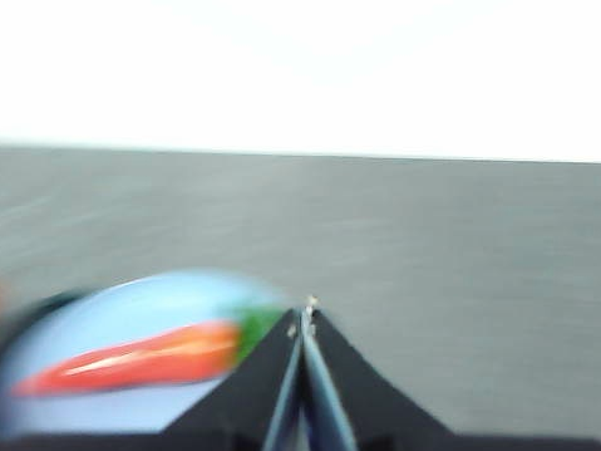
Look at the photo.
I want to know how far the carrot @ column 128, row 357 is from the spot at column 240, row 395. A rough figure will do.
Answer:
14 in
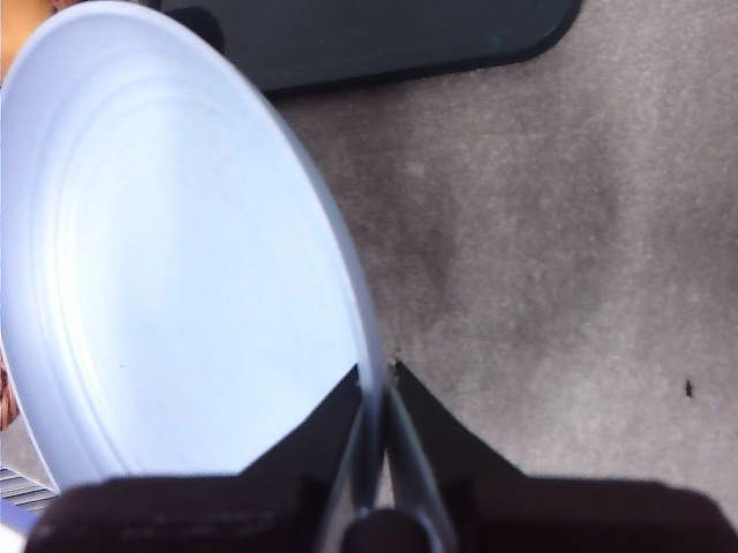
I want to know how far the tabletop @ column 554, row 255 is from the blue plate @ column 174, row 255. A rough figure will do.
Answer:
5 in
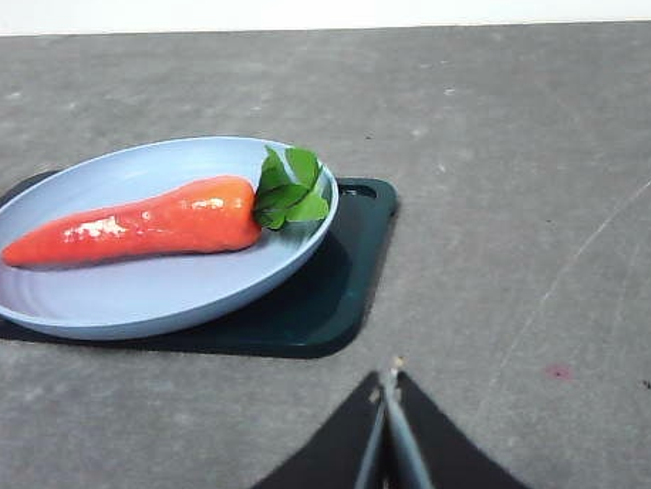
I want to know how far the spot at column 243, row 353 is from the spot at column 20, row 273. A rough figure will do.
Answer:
6 in
